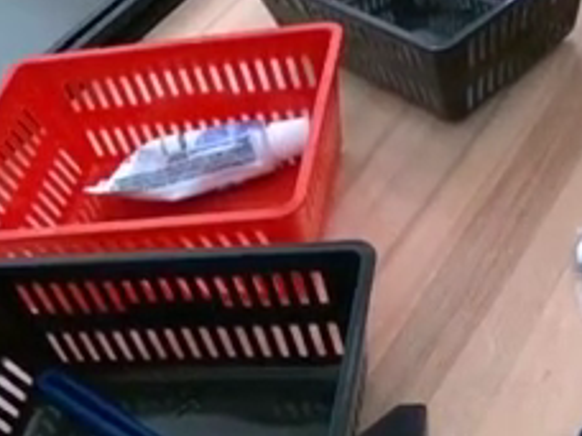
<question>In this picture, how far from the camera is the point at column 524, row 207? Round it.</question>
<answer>33 centimeters</answer>
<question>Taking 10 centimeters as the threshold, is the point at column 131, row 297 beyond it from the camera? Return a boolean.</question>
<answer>true</answer>
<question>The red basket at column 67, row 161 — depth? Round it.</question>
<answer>41 centimeters</answer>
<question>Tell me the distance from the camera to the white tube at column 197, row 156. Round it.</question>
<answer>37 centimeters</answer>
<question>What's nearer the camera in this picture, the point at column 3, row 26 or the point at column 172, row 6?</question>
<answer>the point at column 172, row 6</answer>
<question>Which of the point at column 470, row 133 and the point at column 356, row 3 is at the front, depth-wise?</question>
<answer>the point at column 470, row 133</answer>
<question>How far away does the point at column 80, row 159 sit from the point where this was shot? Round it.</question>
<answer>41 centimeters</answer>
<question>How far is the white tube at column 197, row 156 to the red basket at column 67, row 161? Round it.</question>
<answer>7 centimeters</answer>
